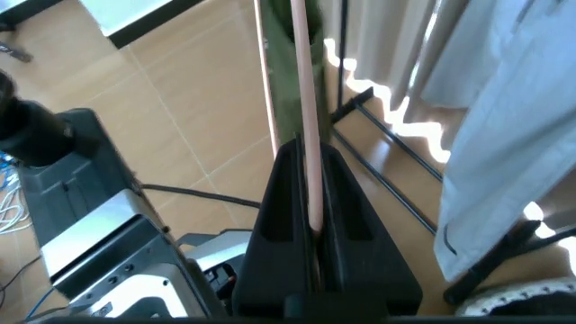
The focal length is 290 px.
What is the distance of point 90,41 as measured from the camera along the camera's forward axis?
172.6 cm

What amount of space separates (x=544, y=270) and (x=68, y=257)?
3.720ft

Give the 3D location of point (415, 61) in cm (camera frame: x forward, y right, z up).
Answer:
(84.6, 37.6, 29.2)

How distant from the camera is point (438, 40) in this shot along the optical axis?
698 millimetres

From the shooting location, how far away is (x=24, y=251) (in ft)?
3.795

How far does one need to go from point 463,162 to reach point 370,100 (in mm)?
738

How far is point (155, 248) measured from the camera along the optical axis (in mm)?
399

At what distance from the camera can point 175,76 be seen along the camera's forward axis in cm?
149.0

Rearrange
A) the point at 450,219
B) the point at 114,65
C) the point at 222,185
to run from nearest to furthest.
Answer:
1. the point at 450,219
2. the point at 222,185
3. the point at 114,65

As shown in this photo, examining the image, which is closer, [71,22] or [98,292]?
[98,292]

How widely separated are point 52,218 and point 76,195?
41 mm

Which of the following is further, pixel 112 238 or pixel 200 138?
pixel 200 138

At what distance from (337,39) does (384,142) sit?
0.449 metres

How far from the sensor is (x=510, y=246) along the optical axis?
846 millimetres

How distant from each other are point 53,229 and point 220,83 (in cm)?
112.5

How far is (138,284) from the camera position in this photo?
361 mm

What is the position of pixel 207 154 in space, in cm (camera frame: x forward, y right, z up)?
(124.7, -33.1, 3.5)

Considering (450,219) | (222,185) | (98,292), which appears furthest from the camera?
(222,185)

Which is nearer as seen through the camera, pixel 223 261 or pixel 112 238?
pixel 112 238

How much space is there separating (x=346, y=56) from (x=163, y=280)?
1146mm

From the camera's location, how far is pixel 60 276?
0.372 metres

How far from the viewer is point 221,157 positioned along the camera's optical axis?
48.42 inches

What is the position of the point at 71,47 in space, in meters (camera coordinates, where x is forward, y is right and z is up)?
(1.733, -1.274, 0.687)
